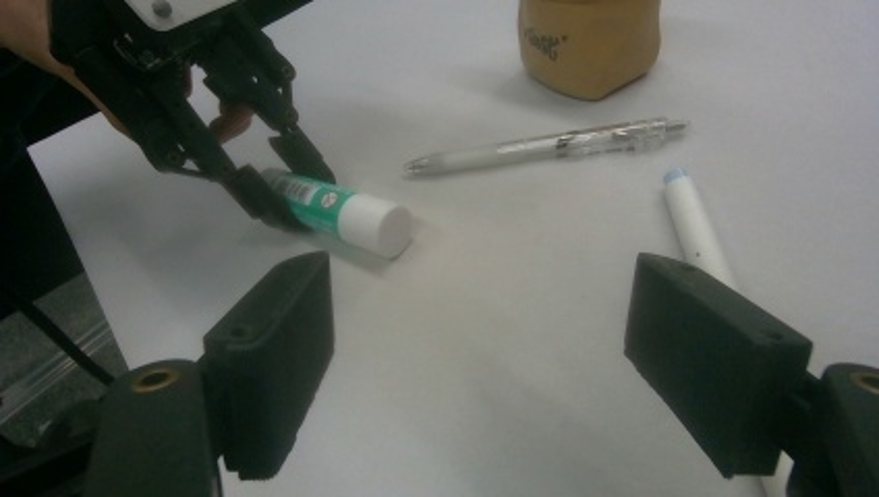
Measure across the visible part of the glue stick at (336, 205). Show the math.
Physical size: about 2.2 cm
Edges: (326, 231), (343, 189)
Size in pixels = sqrt((343 - 326)^2 + (231 - 189)^2) = 45 px
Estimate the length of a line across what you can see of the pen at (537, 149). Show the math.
Physical size: about 14.8 cm
Edges: (405, 169), (682, 129)
Size in pixels = sqrt((682 - 405)^2 + (169 - 129)^2) = 280 px
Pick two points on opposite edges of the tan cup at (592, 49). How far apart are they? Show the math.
Physical size: about 7.9 cm
Edges: (521, 49), (658, 49)
Size in pixels = 658 - 521 = 137 px
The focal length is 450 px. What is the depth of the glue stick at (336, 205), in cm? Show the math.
Distance = focal length * physical size / size in pixels = 450 * 2.2 / 45 = 22.0 cm
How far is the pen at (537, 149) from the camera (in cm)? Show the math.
Distance = focal length * physical size / size in pixels = 450 * 14.8 / 280 = 23.8 cm
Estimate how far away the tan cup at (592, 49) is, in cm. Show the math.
Distance = focal length * physical size / size in pixels = 450 * 7.9 / 137 = 25.9 cm
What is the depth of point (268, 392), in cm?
6.7
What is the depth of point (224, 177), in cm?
21.2
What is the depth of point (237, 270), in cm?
23.7
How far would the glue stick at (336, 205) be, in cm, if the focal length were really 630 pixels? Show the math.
Distance = focal length * physical size / size in pixels = 630 * 2.2 / 45 = 30.8 cm
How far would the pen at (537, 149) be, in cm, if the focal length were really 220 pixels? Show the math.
Distance = focal length * physical size / size in pixels = 220 * 14.8 / 280 = 11.6 cm
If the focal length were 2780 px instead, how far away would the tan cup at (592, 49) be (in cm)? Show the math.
Distance = focal length * physical size / size in pixels = 2780 * 7.9 / 137 = 160.3 cm
